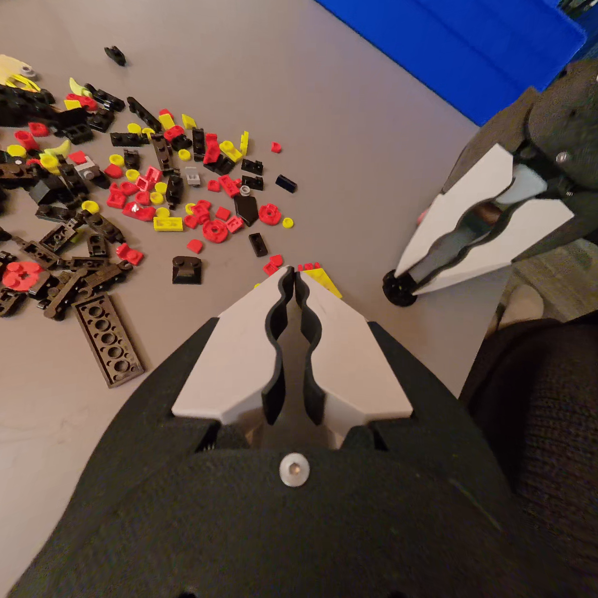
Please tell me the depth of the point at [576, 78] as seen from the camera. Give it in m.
0.141 meters
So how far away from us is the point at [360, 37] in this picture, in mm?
303 millimeters
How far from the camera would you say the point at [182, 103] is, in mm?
194 millimeters
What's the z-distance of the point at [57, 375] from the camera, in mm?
122 millimeters
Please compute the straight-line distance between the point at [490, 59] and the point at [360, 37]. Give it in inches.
5.8 inches
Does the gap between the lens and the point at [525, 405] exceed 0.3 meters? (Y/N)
N
